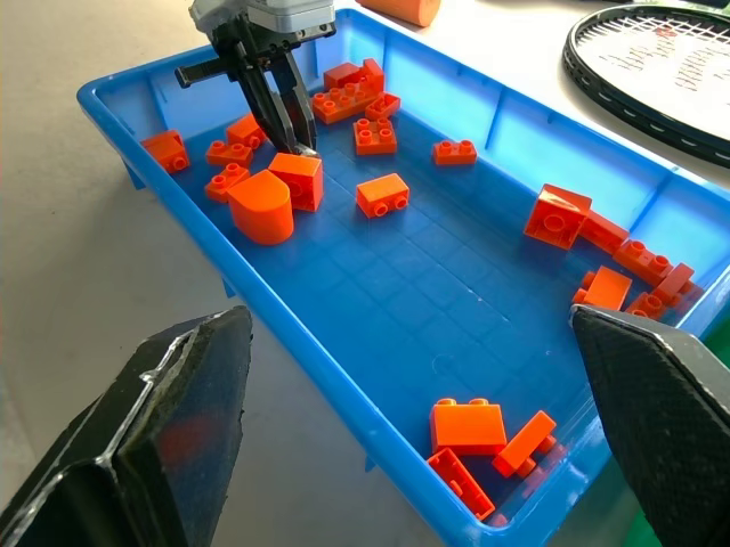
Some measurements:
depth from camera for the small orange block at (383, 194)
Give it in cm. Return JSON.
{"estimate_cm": 29}

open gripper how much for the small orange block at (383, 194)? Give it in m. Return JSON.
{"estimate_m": 0.02}

